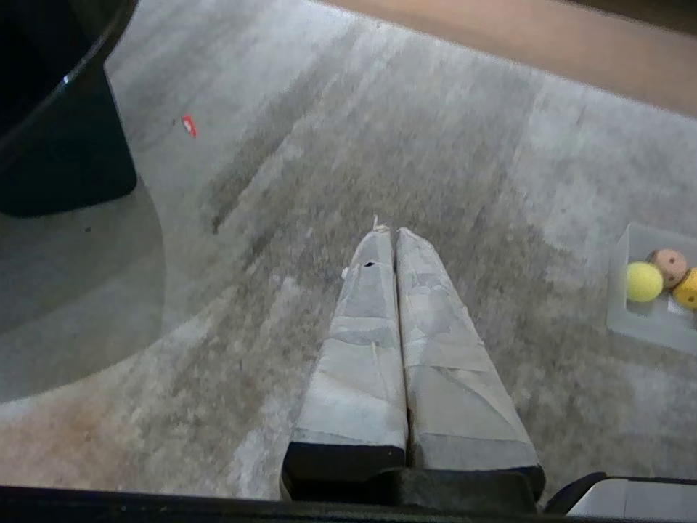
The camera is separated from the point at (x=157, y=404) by 68 cm.
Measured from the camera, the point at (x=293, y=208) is 86 cm away.
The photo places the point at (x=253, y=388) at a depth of 69 cm.
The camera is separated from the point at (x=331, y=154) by 93 cm.
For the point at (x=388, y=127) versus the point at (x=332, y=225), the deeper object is the point at (x=388, y=127).
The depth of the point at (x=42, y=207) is 82 cm.
